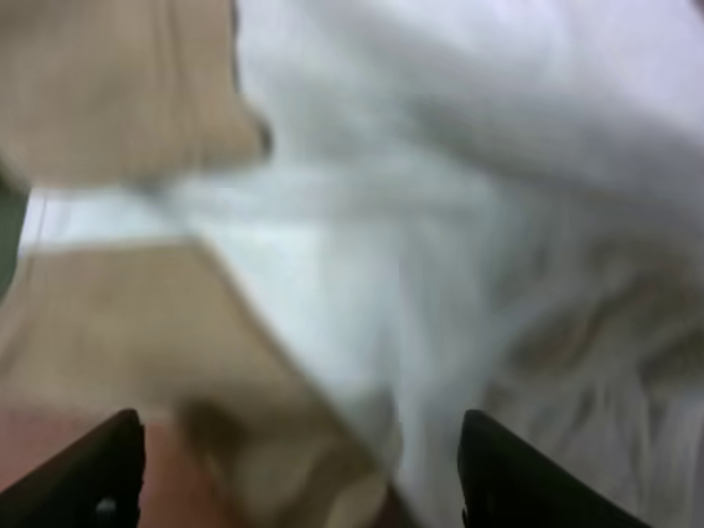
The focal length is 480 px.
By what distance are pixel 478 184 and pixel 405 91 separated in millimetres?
31

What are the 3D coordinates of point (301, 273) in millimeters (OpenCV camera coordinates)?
(-13, 2, 120)

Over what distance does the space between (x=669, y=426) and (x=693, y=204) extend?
6.8 cm

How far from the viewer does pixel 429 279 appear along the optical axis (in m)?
0.130

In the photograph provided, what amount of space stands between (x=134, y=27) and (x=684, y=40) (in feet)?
0.478

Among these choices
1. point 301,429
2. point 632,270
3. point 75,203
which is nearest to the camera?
point 75,203

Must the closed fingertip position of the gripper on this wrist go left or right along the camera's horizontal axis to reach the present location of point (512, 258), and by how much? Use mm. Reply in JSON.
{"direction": "right", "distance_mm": 54}

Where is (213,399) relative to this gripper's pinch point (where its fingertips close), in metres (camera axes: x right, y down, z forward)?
(-0.025, 0.000, 0.023)

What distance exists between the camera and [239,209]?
4.49 inches

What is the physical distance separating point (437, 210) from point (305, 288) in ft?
0.132

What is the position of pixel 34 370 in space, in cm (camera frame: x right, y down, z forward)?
(-7.5, 2.5, 10.5)

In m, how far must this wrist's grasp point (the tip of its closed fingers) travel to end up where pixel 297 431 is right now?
0.032

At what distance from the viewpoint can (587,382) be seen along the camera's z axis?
14.7 cm

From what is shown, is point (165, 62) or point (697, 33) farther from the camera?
point (697, 33)

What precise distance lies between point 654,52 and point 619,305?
7.1cm

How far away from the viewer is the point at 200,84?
0.108 meters

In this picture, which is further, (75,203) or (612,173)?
(612,173)

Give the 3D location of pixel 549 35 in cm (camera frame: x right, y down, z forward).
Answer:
(5.1, -6.0, 13.0)

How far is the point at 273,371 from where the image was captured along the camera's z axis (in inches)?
4.77

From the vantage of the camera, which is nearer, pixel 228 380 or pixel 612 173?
pixel 228 380

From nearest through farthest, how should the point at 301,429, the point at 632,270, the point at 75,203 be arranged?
the point at 75,203, the point at 301,429, the point at 632,270

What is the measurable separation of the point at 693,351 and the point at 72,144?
0.184 m

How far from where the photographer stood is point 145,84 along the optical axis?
4.12 inches

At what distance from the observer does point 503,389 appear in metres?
0.140

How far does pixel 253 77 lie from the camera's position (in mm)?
111

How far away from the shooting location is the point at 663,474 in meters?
0.159

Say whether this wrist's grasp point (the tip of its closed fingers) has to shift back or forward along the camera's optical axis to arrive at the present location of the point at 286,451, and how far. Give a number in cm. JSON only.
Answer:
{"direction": "forward", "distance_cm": 3.0}
